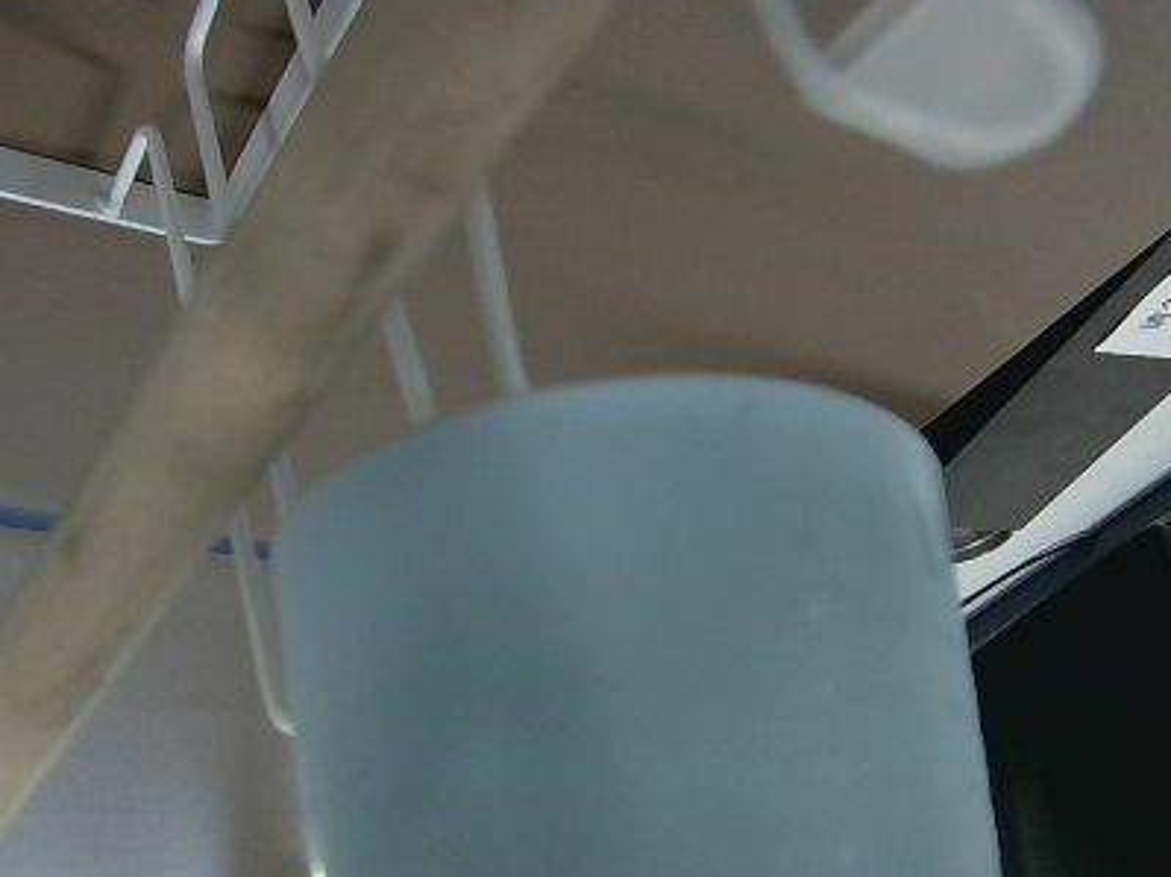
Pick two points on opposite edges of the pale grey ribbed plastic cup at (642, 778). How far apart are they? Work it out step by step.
Physical span ~ 6.5 cm
Opposite edges: (305, 817), (979, 741)
Span in pixels = sqrt((979 - 305)**2 + (817 - 741)**2) = 678 px
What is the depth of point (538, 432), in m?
0.117
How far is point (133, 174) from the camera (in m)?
0.296
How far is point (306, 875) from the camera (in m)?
0.728
